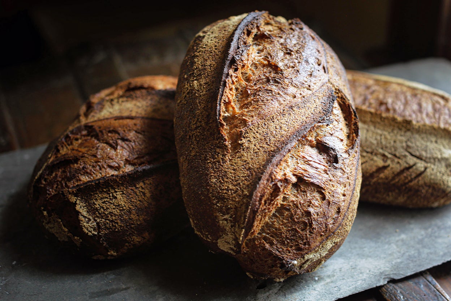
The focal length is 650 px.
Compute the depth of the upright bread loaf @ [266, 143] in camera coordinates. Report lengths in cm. 55.4 cm
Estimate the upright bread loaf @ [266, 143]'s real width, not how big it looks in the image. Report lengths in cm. 16.1 cm
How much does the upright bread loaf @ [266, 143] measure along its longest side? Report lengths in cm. 23.5 cm
